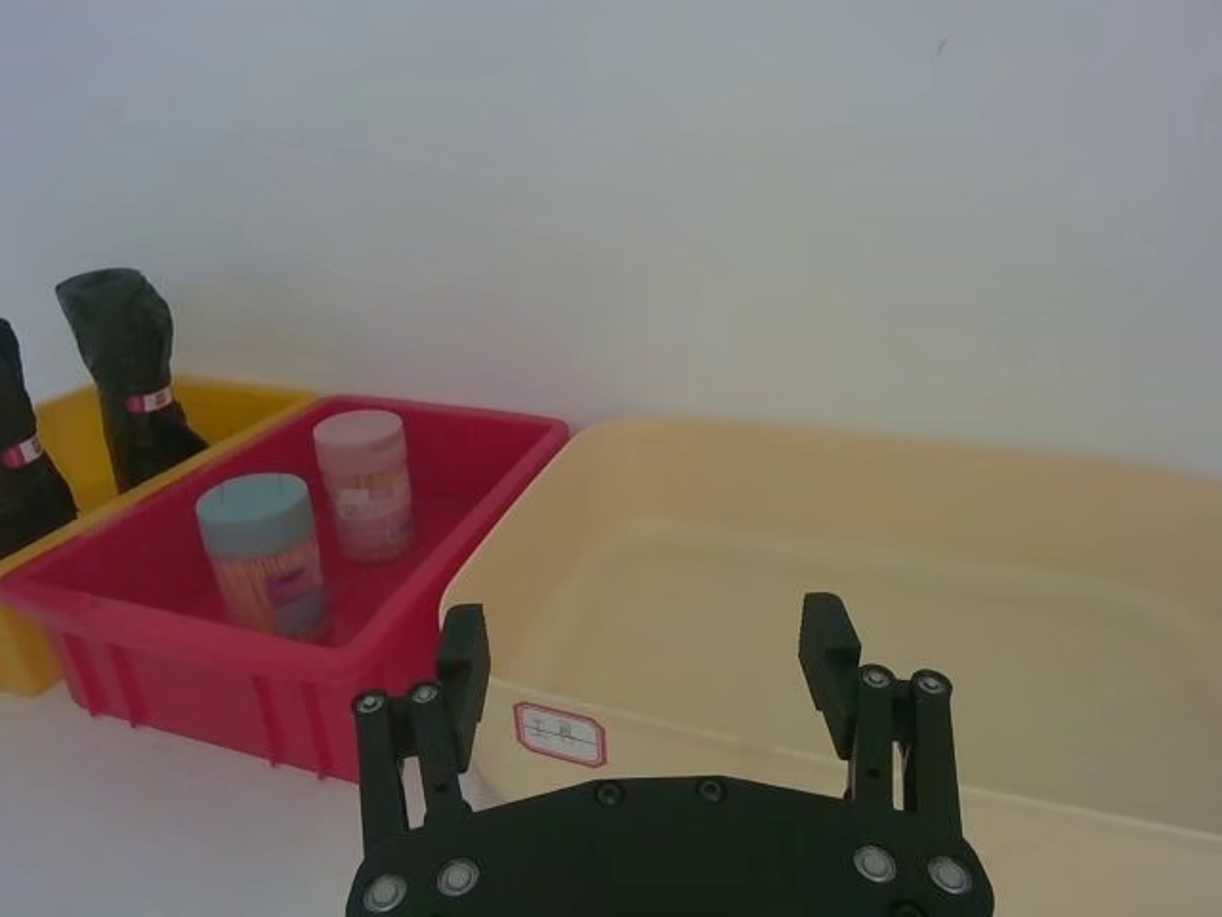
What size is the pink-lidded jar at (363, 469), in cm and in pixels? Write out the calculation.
Physical size ≈ 8.8 cm
Endpoints: (355, 410), (376, 560)
Size in the image = √((376 − 355)² + (560 − 410)²) = 151 px
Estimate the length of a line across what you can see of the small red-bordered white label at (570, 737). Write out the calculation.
Physical size ≈ 3.0 cm
Endpoints: (516, 724), (605, 746)
Size in the image = √((605 − 516)² + (746 − 724)²) = 92 px
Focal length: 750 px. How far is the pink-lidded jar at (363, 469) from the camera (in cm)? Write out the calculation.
Distance = focal length × physical size ÷ size in the image = 750 × 8.8 ÷ 151 = 43.7 cm
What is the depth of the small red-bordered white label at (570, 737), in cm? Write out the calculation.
Distance = focal length × physical size ÷ size in the image = 750 × 3.0 ÷ 92 = 24.5 cm
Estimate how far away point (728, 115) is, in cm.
38.3
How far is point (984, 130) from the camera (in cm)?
35.6
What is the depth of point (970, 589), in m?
0.415
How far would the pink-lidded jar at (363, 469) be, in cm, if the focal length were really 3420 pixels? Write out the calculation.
Distance = focal length × physical size ÷ size in the image = 3420 × 8.8 ÷ 151 = 199.3 cm
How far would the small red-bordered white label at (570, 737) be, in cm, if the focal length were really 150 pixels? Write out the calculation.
Distance = focal length × physical size ÷ size in the image = 150 × 3.0 ÷ 92 = 4.9 cm
